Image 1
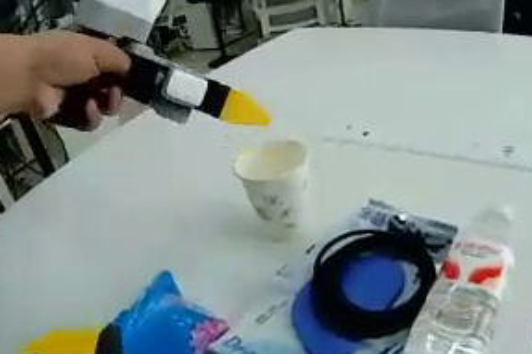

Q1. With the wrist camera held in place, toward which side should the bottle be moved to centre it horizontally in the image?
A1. left

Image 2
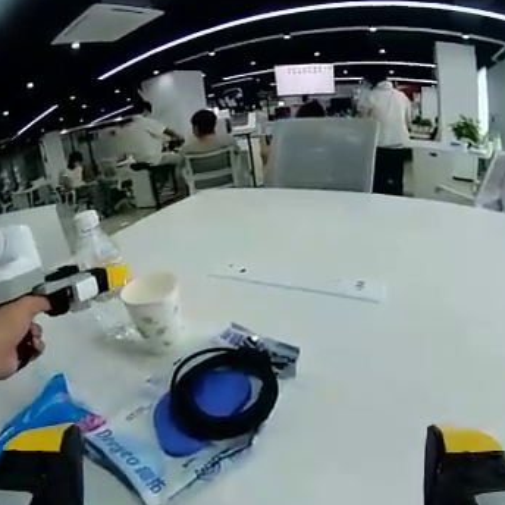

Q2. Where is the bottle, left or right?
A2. left

